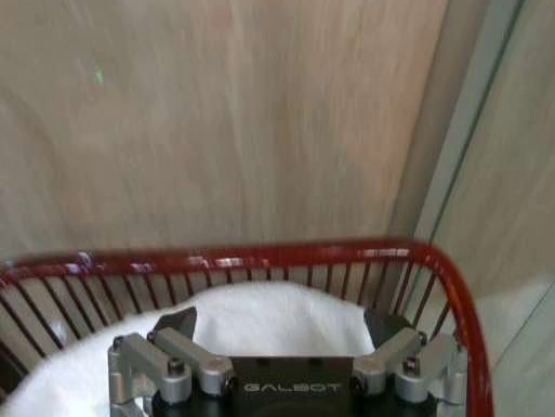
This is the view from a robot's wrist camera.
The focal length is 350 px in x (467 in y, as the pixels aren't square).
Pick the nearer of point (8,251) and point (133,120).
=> Point (133,120)
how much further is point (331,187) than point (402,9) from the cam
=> 9.1 cm
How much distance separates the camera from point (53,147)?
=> 29.4 cm
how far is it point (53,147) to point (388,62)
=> 29.9 cm
